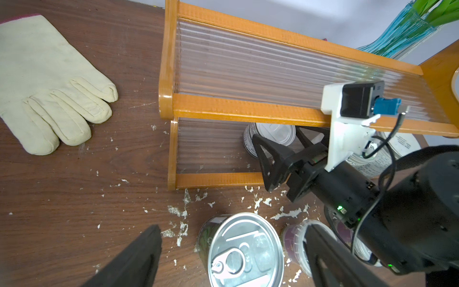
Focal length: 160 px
The fingertips would come level with the cream glove after a forward move of 20 cm.
Pointing the fingers straight at the cream glove calls for a shift of 28 cm to the left and 4 cm up.
